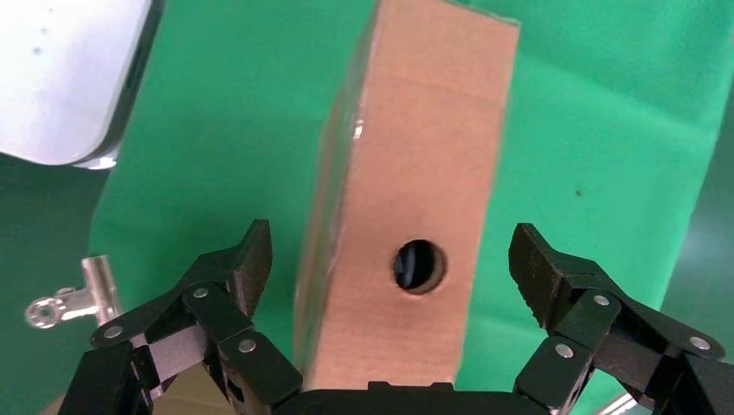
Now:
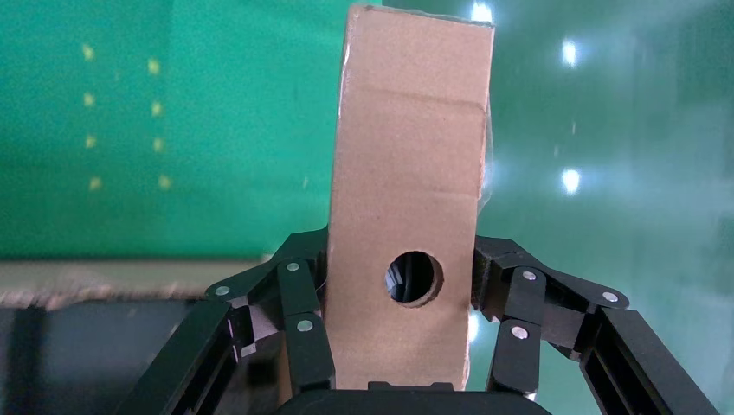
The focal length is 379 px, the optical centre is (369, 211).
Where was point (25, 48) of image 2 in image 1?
[272, 111]
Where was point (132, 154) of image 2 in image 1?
hidden
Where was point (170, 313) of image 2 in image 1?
out of view
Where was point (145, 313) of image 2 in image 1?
out of view
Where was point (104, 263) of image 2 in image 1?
hidden
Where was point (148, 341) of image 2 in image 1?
out of view
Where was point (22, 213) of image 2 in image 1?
hidden
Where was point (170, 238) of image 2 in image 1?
hidden
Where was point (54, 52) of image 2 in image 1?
[299, 116]
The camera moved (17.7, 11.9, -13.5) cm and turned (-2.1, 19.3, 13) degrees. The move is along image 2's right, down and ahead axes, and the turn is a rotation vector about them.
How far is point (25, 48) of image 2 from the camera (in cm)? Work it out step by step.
In image 1: (272, 111)
Lens distortion: small
Corrected for the turn = (272, 111) rotated by (2.1, -19.3, -13) degrees = (88, 122)
Disparity in y = 122 - 48 = 74 px
Pixels from centre = 122 - 211 = -89 px
Depth = (focal length * move down - pixels from centre * move ahead) / disparity = (379 * 11.9 - (-89) * (-13.5)) / 74 = (4510.1 - 1201.5) / 74 = 3308.6 / 74 = 44.7 cm
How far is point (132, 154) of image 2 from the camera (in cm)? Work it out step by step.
In image 1: hidden, so can't triangulate
Estimated depth ≈ 49.1 cm
